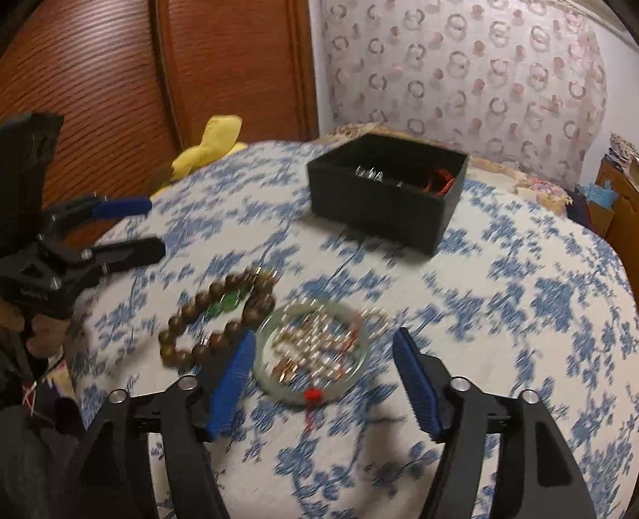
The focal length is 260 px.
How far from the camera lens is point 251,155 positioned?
431 mm

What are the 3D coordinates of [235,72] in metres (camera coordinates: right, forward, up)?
(-0.344, 0.805, 0.761)

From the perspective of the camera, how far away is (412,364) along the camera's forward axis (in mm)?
86

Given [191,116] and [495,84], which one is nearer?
[191,116]

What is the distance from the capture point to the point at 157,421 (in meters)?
0.06

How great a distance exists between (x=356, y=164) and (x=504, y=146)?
6.334 ft

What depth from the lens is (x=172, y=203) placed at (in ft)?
1.07

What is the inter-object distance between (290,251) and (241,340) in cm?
12.9

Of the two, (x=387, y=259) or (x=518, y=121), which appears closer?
(x=387, y=259)

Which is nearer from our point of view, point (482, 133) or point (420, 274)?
point (420, 274)

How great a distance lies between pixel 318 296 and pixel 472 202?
222mm

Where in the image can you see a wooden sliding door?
(116, 70)

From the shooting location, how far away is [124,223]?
310 millimetres

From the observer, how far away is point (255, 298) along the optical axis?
171 mm

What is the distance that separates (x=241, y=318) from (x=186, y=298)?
0.06 metres

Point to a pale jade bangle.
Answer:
(313, 350)

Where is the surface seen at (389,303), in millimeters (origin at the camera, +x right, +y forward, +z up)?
(49, 172, -31)

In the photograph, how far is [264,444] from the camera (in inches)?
4.31

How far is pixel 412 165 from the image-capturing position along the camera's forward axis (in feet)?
0.91
